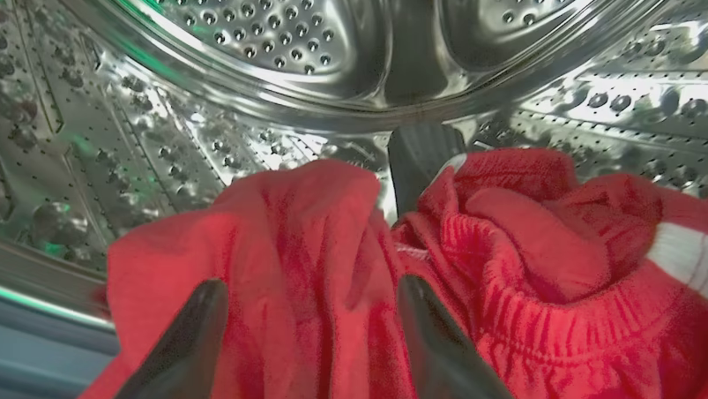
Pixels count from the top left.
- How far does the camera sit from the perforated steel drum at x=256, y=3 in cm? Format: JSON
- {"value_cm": 35.5}
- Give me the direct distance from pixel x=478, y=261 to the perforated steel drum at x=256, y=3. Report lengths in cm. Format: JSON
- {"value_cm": 30.1}
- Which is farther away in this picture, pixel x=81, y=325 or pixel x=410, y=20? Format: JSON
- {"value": "pixel x=410, y=20"}
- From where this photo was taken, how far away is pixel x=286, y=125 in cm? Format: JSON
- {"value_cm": 40.2}
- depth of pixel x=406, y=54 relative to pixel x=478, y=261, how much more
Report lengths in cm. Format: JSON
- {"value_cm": 23.1}
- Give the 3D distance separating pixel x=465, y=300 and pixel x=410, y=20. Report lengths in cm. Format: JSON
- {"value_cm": 27.4}
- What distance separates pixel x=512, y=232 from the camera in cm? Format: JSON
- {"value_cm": 14.6}
